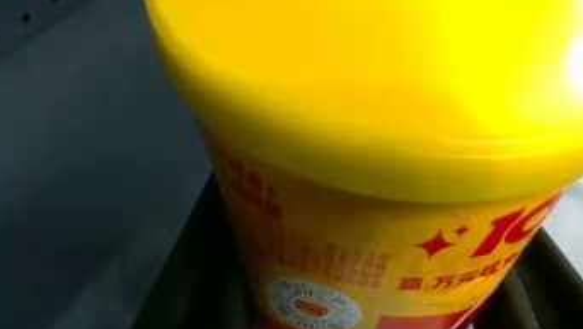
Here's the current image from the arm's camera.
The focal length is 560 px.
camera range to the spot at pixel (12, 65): 0.352 m
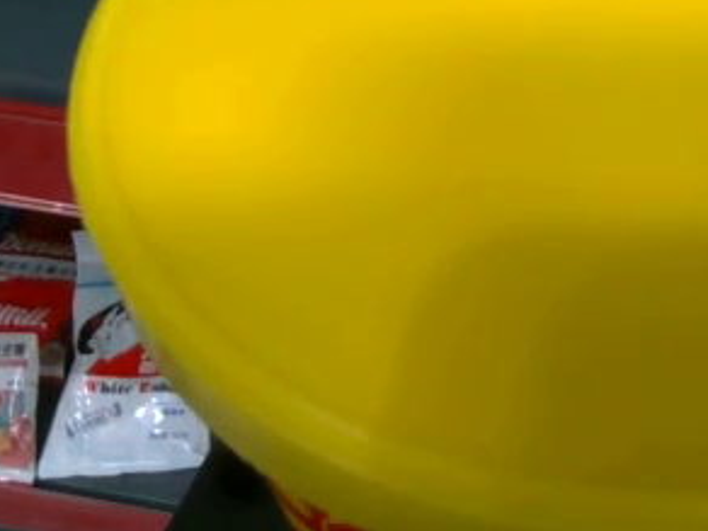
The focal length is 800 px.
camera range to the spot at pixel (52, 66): 0.312 m
